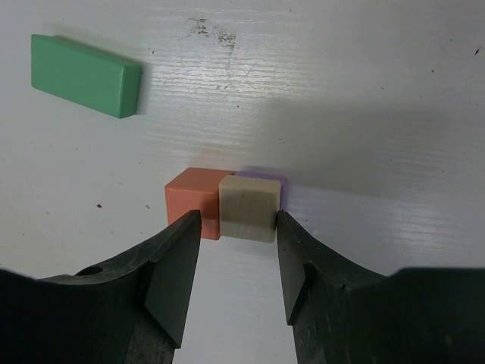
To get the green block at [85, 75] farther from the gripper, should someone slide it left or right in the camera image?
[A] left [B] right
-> [A] left
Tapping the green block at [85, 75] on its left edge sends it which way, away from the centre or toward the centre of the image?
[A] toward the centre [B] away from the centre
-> [A] toward the centre
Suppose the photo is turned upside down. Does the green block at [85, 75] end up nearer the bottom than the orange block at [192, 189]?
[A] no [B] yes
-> [B] yes
